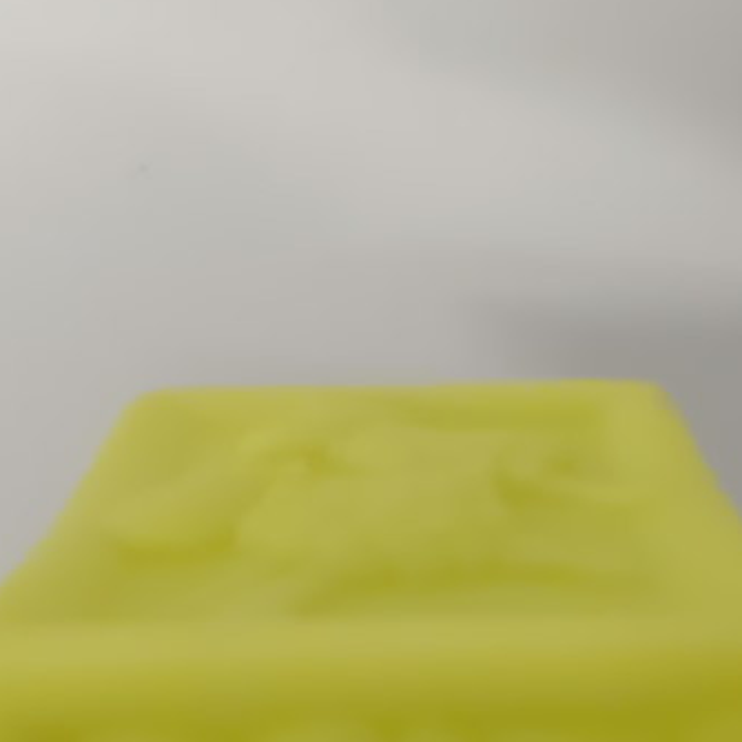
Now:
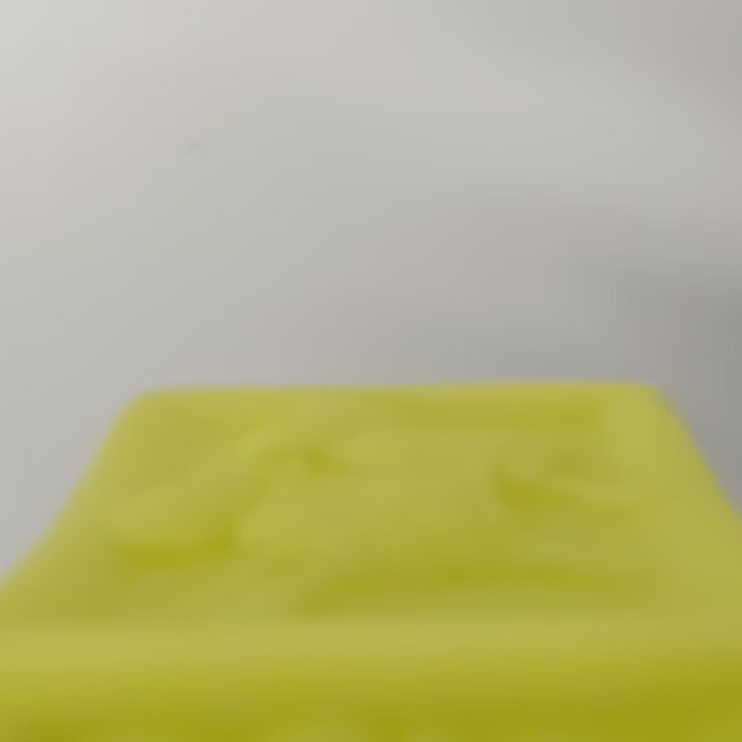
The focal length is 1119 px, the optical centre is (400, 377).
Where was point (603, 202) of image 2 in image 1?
[653, 238]
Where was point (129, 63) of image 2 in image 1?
[56, 64]
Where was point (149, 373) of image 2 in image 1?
[87, 448]
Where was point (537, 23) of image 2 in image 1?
[572, 13]
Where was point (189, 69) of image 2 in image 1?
[132, 72]
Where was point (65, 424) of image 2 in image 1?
out of view
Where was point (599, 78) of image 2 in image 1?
[650, 83]
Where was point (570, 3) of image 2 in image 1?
out of view
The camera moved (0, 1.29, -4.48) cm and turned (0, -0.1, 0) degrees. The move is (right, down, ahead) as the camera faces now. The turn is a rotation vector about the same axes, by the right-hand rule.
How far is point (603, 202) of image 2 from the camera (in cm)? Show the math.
Match in image 1: (653, 238)
Lens distortion: small
Without the rotation = (653, 238) rotated by (0, 0.1, 0) degrees = (655, 238)
Parallax in x = 655 − 603 = 52 px
Pixels from centre = 655 − 400 = 255 px
Depth = (focal length × move right − pixels from centre × move ahead) / parallax = (1119 × 0 − 255 × (-4.48)) / 52 = (0 − (-1142.4)) / 52 = 1142.4 / 52 = 22.0 cm
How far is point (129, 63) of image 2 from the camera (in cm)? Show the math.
Match in image 1: (56, 64)
Lens distortion: small
Without the rotation = (56, 64) rotated by (0, 0.1, 0) degrees = (58, 64)
Parallax in x = 58 − 129 = -71 px
Pixels from centre = 58 − 400 = -342 px
Depth = (focal length × move right − pixels from centre × move ahead) / parallax = (1119 × 0 − (-342) × (-4.48)) / (-71) = (0 − 1532.16) / (-71) = -1532.16 / (-71) = 21.6 cm
